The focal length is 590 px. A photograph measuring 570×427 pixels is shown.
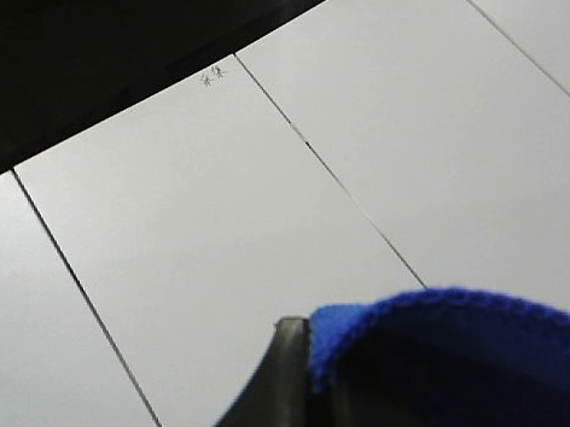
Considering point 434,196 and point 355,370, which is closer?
point 355,370

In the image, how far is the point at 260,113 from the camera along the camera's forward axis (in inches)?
36.34

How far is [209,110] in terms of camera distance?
3.029 feet

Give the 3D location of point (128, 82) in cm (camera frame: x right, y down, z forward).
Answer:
(-64.0, -53.9, 247.7)

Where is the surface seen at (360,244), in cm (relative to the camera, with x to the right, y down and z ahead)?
(10.9, 4.4, 85.5)

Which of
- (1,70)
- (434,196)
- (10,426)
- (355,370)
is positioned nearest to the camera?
(355,370)

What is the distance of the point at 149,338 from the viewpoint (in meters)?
0.80

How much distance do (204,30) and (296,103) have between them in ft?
5.89

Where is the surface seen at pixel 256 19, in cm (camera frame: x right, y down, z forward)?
(-12.3, -84.7, 260.4)

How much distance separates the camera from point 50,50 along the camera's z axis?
8.211 ft

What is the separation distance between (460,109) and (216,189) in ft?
1.33

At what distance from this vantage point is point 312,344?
0.10m

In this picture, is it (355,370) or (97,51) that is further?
(97,51)

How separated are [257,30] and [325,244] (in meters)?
1.93

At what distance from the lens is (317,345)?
0.335 feet

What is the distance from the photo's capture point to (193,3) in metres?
2.61

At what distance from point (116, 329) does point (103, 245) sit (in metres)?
0.12

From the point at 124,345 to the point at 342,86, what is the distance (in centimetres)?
50.4

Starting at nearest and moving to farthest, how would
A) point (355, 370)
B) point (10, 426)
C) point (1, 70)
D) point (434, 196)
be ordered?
point (355, 370), point (10, 426), point (434, 196), point (1, 70)

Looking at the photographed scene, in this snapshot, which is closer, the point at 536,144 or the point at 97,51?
the point at 536,144

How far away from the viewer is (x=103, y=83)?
2.47 metres

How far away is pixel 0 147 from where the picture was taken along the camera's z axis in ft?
7.75

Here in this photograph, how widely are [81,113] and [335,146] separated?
177.6 centimetres
